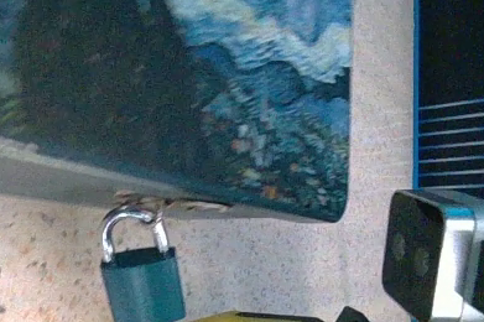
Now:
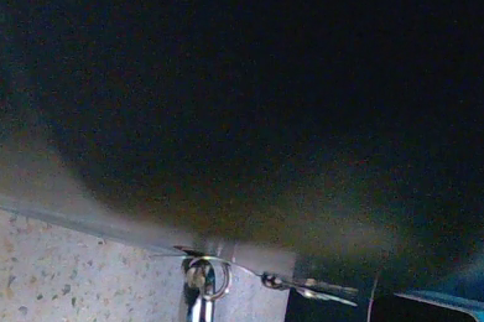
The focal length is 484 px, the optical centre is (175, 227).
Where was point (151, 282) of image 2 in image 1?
[201, 243]
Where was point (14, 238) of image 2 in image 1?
[73, 206]
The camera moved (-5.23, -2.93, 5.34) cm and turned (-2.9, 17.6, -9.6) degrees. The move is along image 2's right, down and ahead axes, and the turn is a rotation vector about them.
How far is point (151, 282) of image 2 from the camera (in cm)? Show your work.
In image 1: (201, 243)
Lens distortion: small
With the camera's turn undone = (201, 243) rotated by (2.9, -17.6, 9.6) degrees = (49, 210)
Disparity in x = 49 - 151 = -102 px
Pixels from centre = 49 - 175 = -126 px
Depth = (focal length * move right - pixels from centre * move ahead) / disparity = (484 * (-5.23) - (-126) * 5.34) / (-102) = (-2531.32 - (-672.84)) / (-102) = -1858.48 / (-102) = 18.2 cm
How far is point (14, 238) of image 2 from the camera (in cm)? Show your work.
In image 1: (73, 206)
Lens distortion: small
With the camera's turn undone = (73, 206) rotated by (2.9, -17.6, 9.6) degrees = (-91, 145)
Disparity in x = -91 - 14 = -105 px
Pixels from centre = -91 - 175 = -266 px
Depth = (focal length * move right - pixels from centre * move ahead) / disparity = (484 * (-5.23) - (-266) * 5.34) / (-105) = (-2531.32 - (-1420.44)) / (-105) = -1110.88 / (-105) = 10.6 cm
